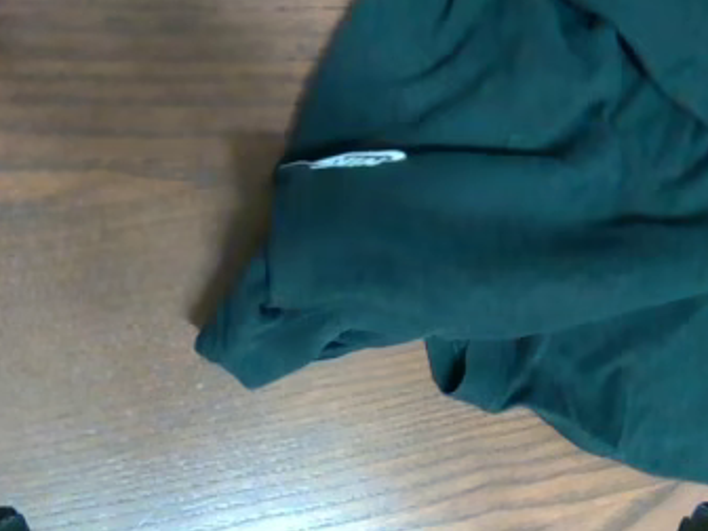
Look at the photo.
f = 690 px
How far does the camera sit from the spot at (226, 321)? Measure in mm. Just the number. 288
Distance of the spot at (11, 11) from the lens? Measure in mm. Just the number. 289
What is the depth value of the spot at (302, 357)? Measure in mm. Just the number. 293
Give the depth of the spot at (344, 464) relative to the camera. Measure in mm. Just the number. 292
Can you measure the spot at (11, 11) to the spot at (344, 464)? Measure in mm. Just the number. 236
Report the point-to-point distance between the spot at (325, 97) and the spot at (156, 91). Measure in mm. Just the number. 74
Distance of the spot at (325, 97) from the lens? Measure in mm. Just the number. 315
Depth to the spot at (85, 22), please. Measure in mm. Just the number. 296
